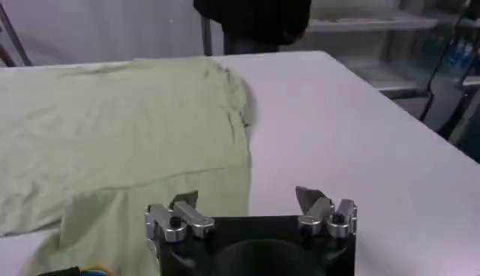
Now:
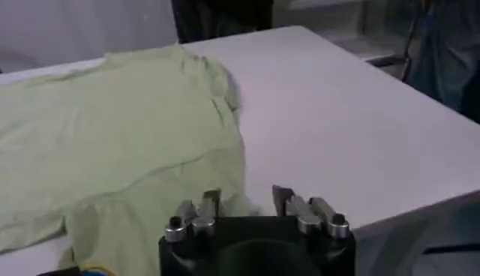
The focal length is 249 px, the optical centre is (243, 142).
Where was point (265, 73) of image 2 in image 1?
[282, 94]
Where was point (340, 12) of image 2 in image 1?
[365, 40]
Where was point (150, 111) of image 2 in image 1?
[166, 117]
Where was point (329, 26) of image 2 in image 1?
[353, 52]
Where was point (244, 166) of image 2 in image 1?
[250, 185]
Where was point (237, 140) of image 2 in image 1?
[246, 158]
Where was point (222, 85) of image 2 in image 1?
[239, 100]
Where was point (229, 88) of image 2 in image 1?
[246, 105]
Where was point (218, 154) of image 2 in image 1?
[226, 169]
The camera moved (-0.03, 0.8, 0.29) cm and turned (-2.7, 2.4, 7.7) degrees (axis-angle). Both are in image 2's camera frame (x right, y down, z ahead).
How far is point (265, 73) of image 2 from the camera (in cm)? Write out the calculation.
Match in image 1: (282, 94)
Lens distortion: small
With the camera's turn undone = (282, 94) rotated by (2.7, -2.4, -7.7) degrees = (264, 78)
Parallax in y = 78 - 73 = 5 px, too small to triangulate
Estimated depth ≈ 47.7 cm
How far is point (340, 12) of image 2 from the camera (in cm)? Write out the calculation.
Match in image 1: (365, 40)
Lens distortion: small
With the camera's turn undone = (365, 40) rotated by (2.7, -2.4, -7.7) degrees = (339, 13)
Parallax in x = 339 - 340 = -1 px, too small to triangulate
Estimated depth ≈ 165.2 cm
